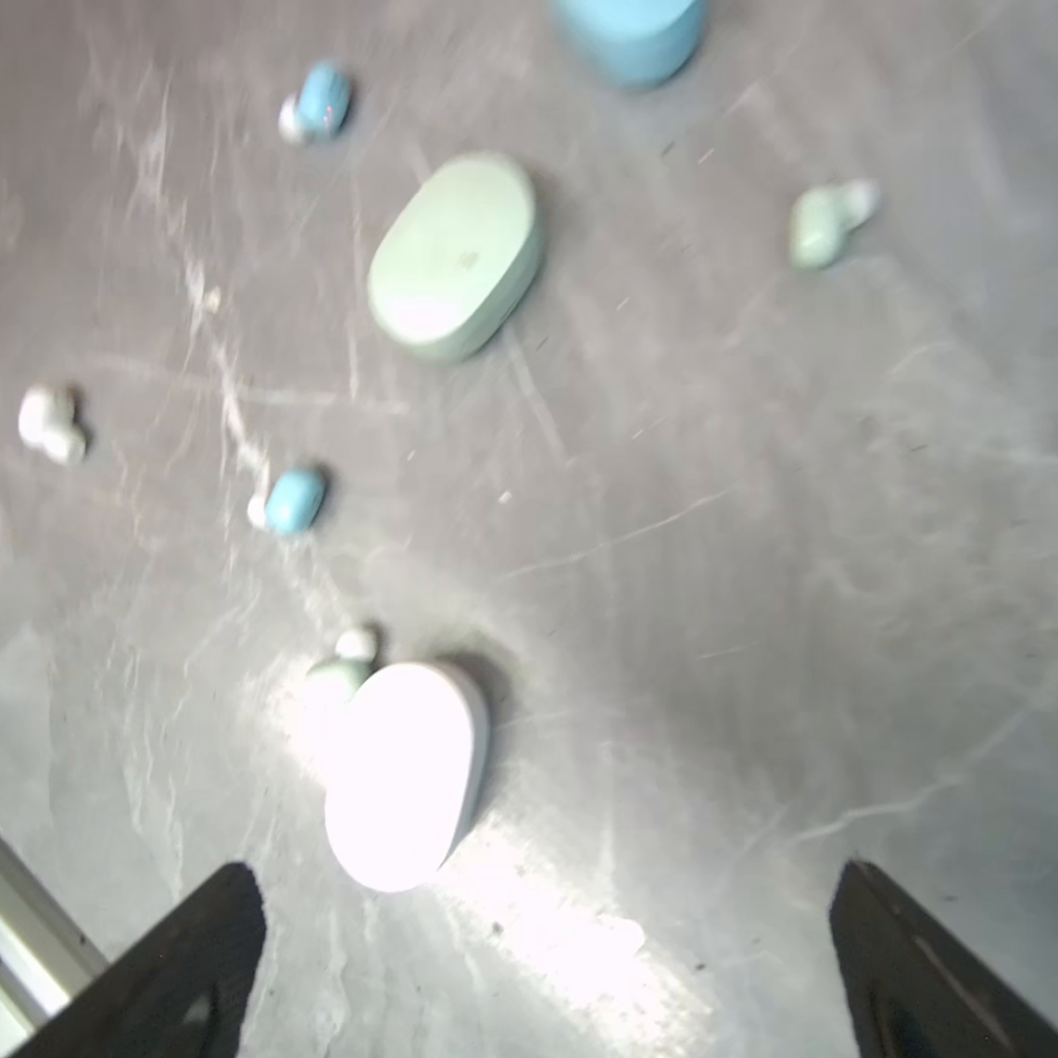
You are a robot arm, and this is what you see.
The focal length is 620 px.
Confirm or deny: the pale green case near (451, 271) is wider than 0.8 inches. yes
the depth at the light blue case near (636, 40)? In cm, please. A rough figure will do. about 19 centimeters
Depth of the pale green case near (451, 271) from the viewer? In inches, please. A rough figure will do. about 7 inches
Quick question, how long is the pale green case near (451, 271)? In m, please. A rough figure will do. about 0.06 meters
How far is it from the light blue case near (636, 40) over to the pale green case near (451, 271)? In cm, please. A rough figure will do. about 9 centimeters
